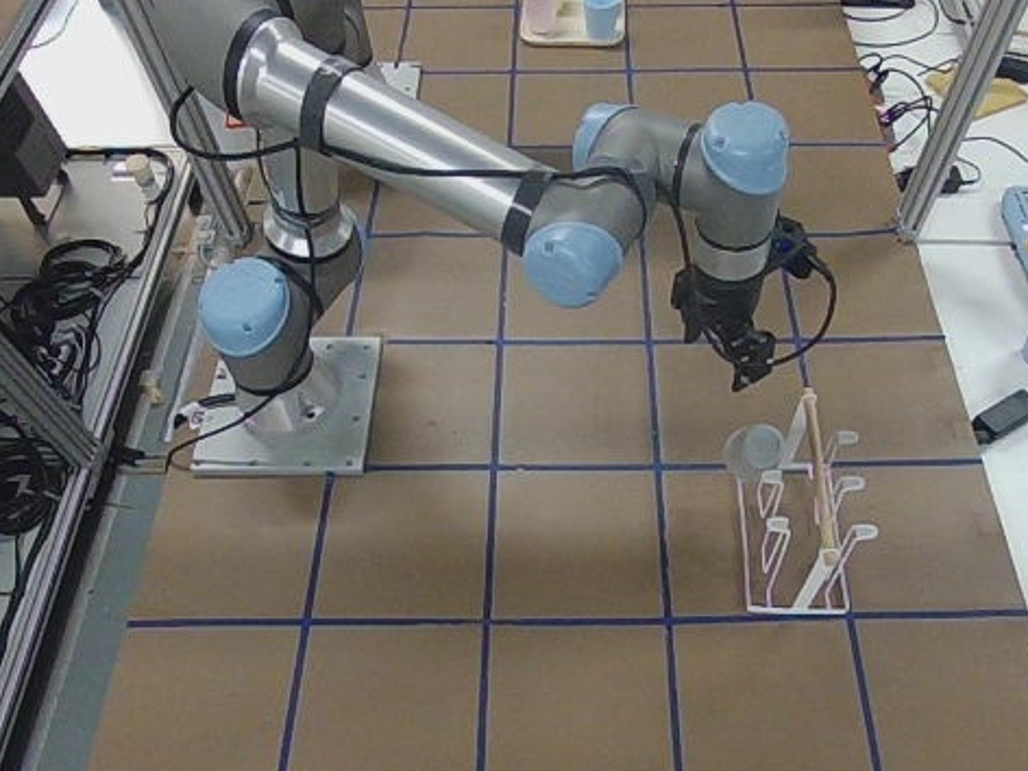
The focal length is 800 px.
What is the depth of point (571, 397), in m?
1.241
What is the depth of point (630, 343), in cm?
129.5
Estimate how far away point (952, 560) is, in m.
1.094
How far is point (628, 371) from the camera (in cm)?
126.3
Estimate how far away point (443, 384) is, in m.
1.259
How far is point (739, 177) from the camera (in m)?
0.697
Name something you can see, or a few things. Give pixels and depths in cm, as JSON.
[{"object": "grey plastic cup", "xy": [754, 449], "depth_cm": 101.3}, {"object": "white wire cup rack", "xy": [796, 541], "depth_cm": 111.0}, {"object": "aluminium frame post", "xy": [987, 46], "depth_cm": 111.2}]
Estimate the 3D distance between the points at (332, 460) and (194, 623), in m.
0.290
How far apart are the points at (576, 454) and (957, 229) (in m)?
0.906
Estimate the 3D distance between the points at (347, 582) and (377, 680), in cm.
14.7
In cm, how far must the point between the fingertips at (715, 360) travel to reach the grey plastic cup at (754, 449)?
12.6
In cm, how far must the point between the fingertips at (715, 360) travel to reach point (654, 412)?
25.9
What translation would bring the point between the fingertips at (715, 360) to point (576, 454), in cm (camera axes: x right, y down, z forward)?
-16.7, 9.9, 21.6
